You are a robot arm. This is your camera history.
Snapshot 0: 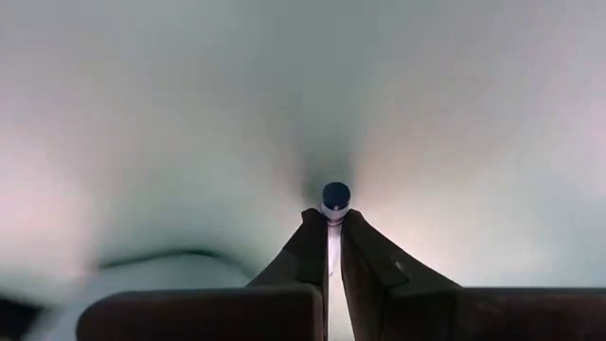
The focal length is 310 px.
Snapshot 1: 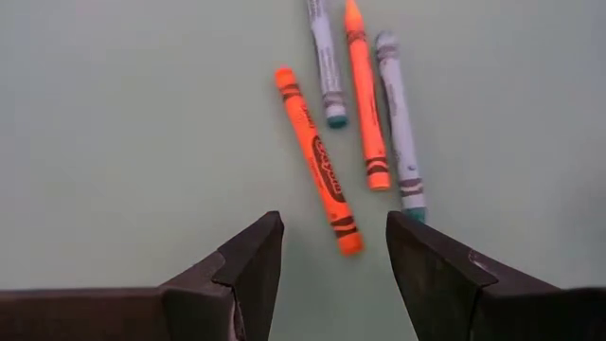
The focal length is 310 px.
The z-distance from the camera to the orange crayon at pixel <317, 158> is 0.122 m.
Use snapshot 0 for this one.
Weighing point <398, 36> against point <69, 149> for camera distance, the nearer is point <398, 36>.
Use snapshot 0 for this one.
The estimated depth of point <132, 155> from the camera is 0.095 m.
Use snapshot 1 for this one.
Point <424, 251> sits 0.078 m from the camera.
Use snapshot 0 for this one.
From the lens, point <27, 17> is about 0.062 m away.
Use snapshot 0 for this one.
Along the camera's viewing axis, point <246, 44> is 0.068 m out.
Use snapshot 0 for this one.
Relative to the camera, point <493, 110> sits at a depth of 0.091 m.
